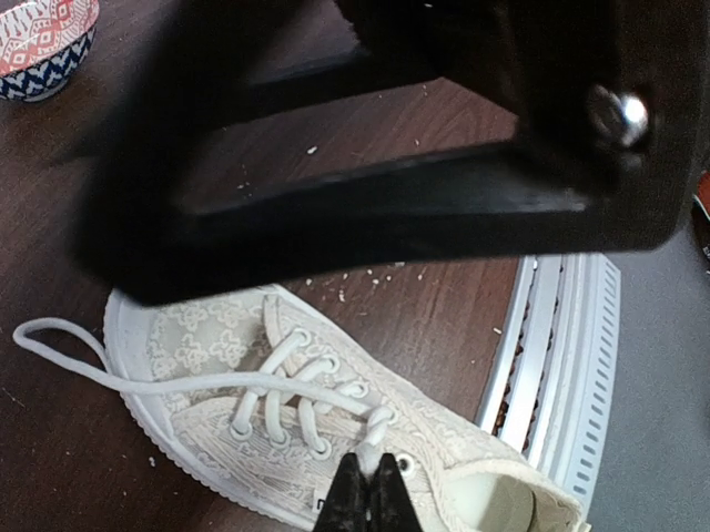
Prompt: What's the range from the camera to the spot at pixel (489, 269)?
Response: Depth: 27.2 cm.

Prompt: Which is nearer in depth, the spot at pixel (368, 415) or the spot at pixel (357, 109)?
Response: The spot at pixel (368, 415) is nearer.

Prompt: Would the spot at pixel (556, 513) be farther from the viewpoint than the spot at pixel (381, 133)? Yes or no?
Response: No

Prompt: Camera distance of the spot at pixel (366, 426)?
Response: The camera is 13.3 cm from the spot at pixel (366, 426).

